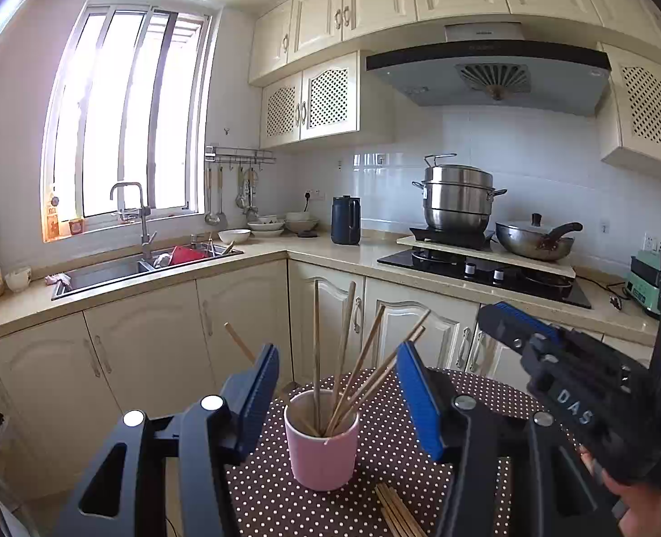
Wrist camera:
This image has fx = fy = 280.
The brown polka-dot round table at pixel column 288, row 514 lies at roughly 8.5 inches from the camera.
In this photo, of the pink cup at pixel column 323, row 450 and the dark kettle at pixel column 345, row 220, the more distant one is the dark kettle.
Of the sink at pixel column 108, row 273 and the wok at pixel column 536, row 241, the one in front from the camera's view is the wok.
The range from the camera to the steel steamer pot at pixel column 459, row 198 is 34.5 inches.
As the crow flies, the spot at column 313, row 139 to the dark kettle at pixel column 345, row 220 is 19.5 inches.
